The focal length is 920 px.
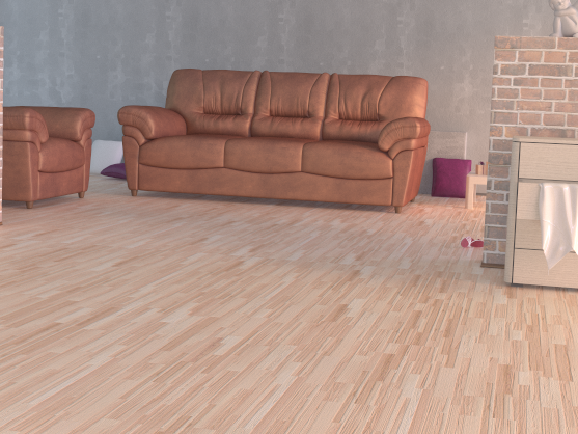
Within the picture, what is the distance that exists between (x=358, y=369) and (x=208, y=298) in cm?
97

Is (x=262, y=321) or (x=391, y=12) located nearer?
(x=262, y=321)

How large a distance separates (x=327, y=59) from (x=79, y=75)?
7.70 ft

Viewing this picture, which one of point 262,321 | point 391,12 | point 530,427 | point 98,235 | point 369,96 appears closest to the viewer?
point 530,427

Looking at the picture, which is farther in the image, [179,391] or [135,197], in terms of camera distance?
[135,197]

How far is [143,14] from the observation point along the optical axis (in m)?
8.34

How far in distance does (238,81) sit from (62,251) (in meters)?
3.24

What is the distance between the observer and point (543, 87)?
4.06 m

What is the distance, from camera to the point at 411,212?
633 cm

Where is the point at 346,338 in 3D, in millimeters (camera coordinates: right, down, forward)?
(176, 374, 2841)

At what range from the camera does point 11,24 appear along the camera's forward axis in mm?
8671

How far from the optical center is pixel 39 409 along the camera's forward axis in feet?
7.00

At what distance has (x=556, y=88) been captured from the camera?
4.05m

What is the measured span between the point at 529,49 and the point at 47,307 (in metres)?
2.35

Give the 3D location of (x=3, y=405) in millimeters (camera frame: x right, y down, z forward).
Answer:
(-652, 430, 2154)

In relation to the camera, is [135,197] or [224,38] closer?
[135,197]

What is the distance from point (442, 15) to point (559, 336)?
520 centimetres

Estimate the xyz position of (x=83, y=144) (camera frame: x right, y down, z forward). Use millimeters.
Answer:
(-1403, -495, 6351)

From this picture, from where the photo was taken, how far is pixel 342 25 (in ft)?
25.9

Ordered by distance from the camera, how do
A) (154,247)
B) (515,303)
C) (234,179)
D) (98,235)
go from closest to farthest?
(515,303)
(154,247)
(98,235)
(234,179)

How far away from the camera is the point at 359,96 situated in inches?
272

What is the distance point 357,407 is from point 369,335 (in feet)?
2.28

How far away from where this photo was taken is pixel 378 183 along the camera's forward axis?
6.22m
